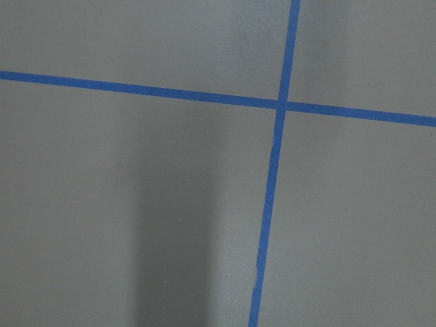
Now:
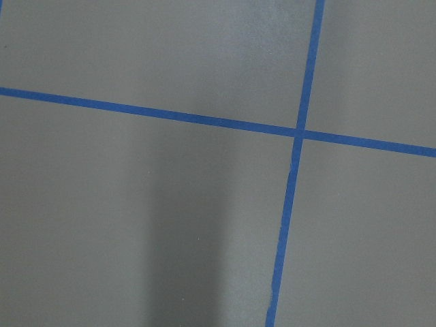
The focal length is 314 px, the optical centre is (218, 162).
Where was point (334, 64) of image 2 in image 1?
[316, 30]
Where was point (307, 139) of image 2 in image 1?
[290, 111]
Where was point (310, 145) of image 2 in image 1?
[292, 117]
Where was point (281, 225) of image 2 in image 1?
[265, 202]
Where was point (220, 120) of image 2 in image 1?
[198, 93]
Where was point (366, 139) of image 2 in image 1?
[351, 109]
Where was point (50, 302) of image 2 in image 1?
[27, 291]
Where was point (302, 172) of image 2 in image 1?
[286, 145]
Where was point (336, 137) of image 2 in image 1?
[321, 108]
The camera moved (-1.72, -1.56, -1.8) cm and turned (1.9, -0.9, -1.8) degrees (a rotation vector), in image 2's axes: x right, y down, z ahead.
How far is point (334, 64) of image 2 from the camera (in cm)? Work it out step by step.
Same point in image 1: (316, 30)
Lens distortion: small
With the camera's turn undone = (316, 30) rotated by (-1.9, 0.9, 1.8) degrees = (324, 45)
Shift in y = 45 - 64 = -19 px
Pixels from centre = 45 - 162 = -117 px
Depth = (focal length * move down - pixels from centre * move ahead) / shift = (314 * (-1.56) - (-117) * (-1.8)) / (-19) = (-489.84 - 210.6) / (-19) = -700.44 / (-19) = 36.9 cm
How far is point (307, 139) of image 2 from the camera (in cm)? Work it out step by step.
Same point in image 1: (290, 111)
Lens distortion: small
With the camera's turn undone = (290, 111) rotated by (-1.9, 0.9, 1.8) degrees = (296, 124)
Shift in y = 124 - 139 = -15 px
Pixels from centre = 124 - 162 = -38 px
Depth = (focal length * move down - pixels from centre * move ahead) / shift = (314 * (-1.56) - (-38) * (-1.8)) / (-15) = (-489.84 - 68.4) / (-15) = -558.24 / (-15) = 37.2 cm
